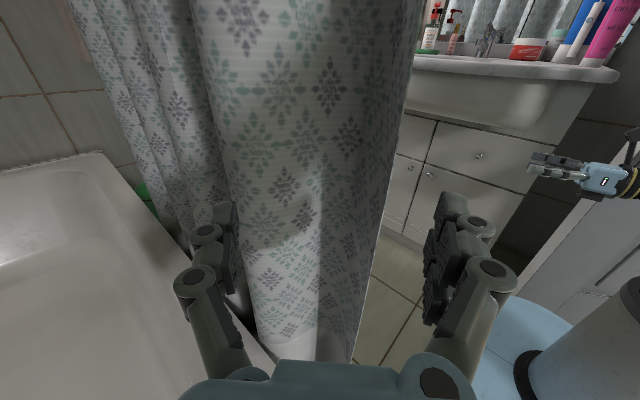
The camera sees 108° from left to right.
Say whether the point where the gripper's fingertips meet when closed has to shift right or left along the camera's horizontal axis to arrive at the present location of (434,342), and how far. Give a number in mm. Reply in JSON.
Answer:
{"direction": "right", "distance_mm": 23}

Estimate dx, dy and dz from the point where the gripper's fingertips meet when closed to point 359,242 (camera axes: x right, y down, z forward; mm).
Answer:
(41, 42, 148)

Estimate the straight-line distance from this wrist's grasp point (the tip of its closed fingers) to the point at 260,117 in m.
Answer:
0.12

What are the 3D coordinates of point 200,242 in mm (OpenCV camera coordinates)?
(-56, 20, 109)

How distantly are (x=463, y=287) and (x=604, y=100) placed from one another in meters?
1.28

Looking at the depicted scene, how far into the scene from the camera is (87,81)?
3.014ft

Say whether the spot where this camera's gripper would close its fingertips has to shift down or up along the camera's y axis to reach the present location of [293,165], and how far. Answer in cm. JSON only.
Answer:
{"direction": "up", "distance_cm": 4.7}

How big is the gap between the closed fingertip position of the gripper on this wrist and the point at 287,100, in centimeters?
12.4

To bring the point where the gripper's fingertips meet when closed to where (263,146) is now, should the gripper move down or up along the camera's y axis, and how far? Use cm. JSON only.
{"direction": "up", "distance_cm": 6.2}

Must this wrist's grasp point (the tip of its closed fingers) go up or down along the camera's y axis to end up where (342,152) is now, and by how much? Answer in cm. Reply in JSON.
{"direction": "up", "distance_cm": 6.4}

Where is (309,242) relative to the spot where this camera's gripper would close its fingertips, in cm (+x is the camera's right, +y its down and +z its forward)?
(-2.2, 4.7, 17.5)

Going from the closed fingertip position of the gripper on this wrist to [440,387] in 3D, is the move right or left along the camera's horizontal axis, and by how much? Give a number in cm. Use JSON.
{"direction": "right", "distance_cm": 1.7}

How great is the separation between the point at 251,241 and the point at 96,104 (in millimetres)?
1162

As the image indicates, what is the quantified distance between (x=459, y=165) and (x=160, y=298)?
3.381 ft

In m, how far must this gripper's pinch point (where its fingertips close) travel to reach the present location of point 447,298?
0.07

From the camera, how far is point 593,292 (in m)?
0.76

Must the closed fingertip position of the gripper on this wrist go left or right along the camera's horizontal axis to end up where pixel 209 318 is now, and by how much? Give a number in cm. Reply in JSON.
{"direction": "left", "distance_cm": 4.4}

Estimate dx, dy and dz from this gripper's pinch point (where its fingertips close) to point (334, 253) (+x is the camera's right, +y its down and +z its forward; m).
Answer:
(0.013, 0.068, 0.203)

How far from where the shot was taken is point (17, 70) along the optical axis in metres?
0.79

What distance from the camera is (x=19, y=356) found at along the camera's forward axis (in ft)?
2.18
